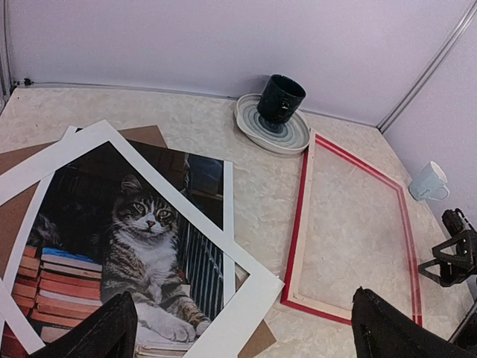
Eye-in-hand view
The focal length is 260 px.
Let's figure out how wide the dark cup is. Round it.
Probably around 8 centimetres.
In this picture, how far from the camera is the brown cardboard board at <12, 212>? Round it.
The camera is 26 centimetres from the brown cardboard board at <12, 212>.
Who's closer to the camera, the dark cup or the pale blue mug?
The dark cup is closer.
